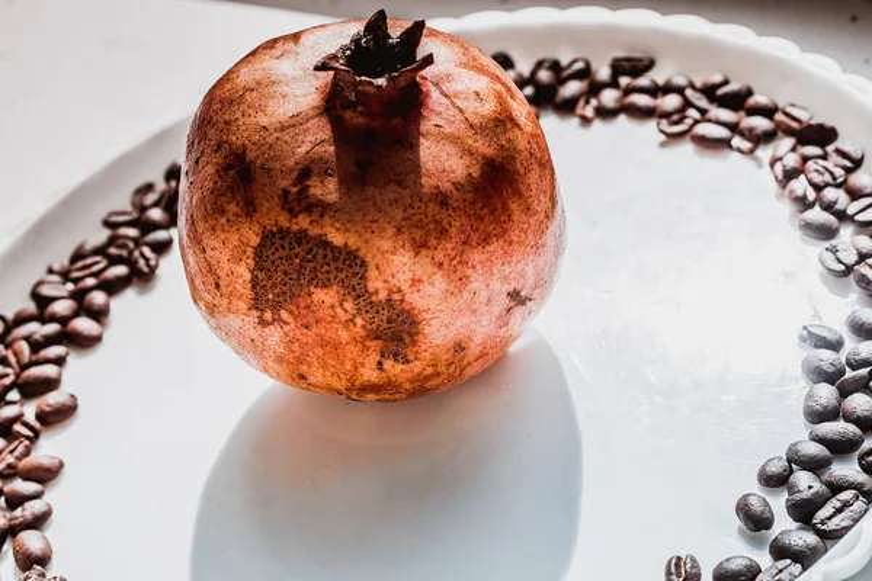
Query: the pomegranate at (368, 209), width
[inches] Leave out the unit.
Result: 3.2
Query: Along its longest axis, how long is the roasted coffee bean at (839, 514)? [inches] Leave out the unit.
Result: 0.5
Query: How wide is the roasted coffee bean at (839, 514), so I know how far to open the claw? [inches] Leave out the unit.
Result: 0.3
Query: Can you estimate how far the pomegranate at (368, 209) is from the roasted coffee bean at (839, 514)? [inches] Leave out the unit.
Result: 4.6
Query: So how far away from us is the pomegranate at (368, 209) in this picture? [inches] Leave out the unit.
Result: 14.1
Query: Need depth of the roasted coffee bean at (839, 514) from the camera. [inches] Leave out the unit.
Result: 14.5
